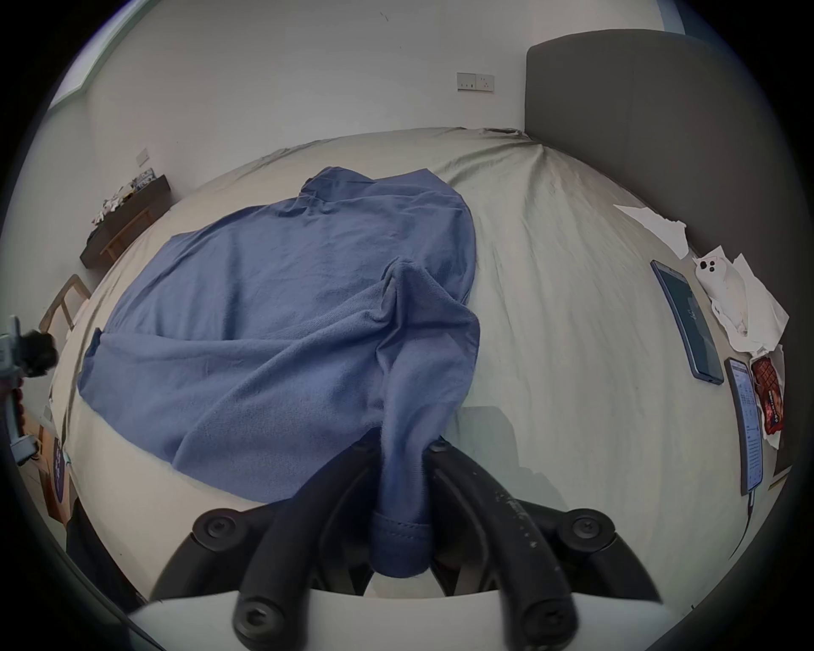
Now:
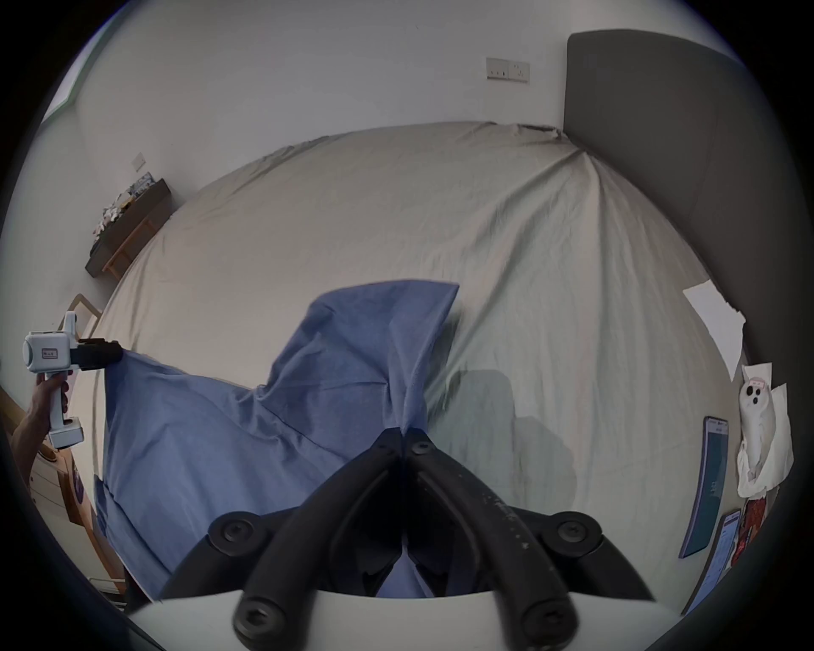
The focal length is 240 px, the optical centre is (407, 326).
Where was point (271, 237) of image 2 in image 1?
[277, 189]
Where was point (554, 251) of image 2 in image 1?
[491, 177]
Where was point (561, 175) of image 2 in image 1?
[510, 150]
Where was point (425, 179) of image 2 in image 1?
[399, 154]
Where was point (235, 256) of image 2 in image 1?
[245, 203]
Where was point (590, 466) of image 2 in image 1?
[534, 261]
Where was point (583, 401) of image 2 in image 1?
[515, 229]
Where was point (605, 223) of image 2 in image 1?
[541, 170]
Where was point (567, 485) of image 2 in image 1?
[516, 268]
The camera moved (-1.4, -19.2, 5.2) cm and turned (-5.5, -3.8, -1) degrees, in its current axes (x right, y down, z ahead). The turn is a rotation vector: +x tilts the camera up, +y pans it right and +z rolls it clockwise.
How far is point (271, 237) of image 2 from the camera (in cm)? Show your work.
Match in image 1: (277, 189)
Lens distortion: too large to triangulate
Estimated depth ≈ 36.5 cm
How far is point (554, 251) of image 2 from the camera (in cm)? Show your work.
Match in image 1: (491, 177)
Lens distortion: too large to triangulate
Estimated depth ≈ 26.2 cm
